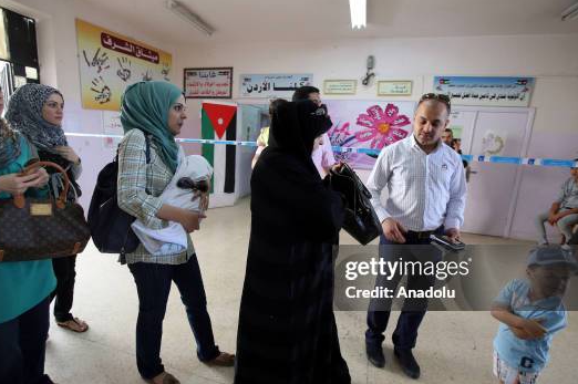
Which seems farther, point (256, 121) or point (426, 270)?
point (256, 121)

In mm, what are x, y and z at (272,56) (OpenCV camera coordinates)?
(-274, -2182, 5131)

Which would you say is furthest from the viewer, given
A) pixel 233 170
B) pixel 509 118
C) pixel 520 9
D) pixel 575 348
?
pixel 233 170

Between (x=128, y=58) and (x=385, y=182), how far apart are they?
4.46 metres

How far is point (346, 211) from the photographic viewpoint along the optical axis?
125 cm

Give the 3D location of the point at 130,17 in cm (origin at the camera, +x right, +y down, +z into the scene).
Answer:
(-220, -241, 427)

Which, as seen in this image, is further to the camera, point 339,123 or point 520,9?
point 339,123

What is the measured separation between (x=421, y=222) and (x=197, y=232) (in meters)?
2.87

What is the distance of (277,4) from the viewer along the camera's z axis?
146 inches

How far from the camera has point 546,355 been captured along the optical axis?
3.97 ft

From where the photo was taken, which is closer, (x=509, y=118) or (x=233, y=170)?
(x=509, y=118)

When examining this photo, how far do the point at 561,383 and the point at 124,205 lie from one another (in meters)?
2.33

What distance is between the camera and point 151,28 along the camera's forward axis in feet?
15.4

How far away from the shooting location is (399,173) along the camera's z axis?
1.67 m

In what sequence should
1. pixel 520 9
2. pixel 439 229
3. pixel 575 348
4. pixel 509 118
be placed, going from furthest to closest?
pixel 509 118 → pixel 520 9 → pixel 575 348 → pixel 439 229

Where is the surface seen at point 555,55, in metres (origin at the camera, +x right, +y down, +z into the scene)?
(3.39, -1.73, 4.26)

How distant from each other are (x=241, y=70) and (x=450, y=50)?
3.12 meters

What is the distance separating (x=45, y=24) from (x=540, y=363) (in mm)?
4990

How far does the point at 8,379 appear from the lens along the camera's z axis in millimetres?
969

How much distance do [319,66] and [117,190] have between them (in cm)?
449

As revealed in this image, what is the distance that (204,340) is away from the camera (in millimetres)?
1564

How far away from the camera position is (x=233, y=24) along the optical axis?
174 inches

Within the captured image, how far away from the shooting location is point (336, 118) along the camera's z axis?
16.6ft
